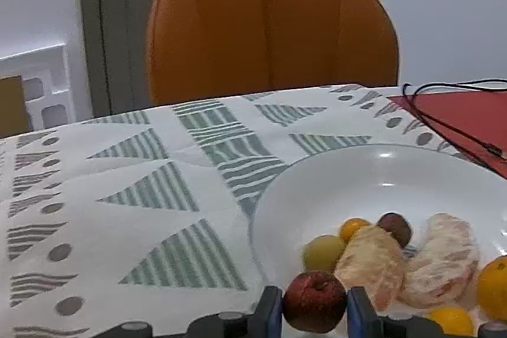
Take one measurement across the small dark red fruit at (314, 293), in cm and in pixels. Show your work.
Physical span: about 2.0 cm
Opposite edges: (310, 333), (318, 270)
Apparent span = sqrt((318 - 310)^2 + (333 - 270)^2) = 64 px
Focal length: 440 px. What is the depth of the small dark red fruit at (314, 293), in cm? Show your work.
Distance = focal length * physical span / apparent span = 440 * 2.0 / 64 = 13.8 cm
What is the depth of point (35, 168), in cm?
34.9
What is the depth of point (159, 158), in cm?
37.3
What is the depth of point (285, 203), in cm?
28.8
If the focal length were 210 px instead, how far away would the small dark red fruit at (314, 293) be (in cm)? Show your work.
Distance = focal length * physical span / apparent span = 210 * 2.0 / 64 = 6.6 cm
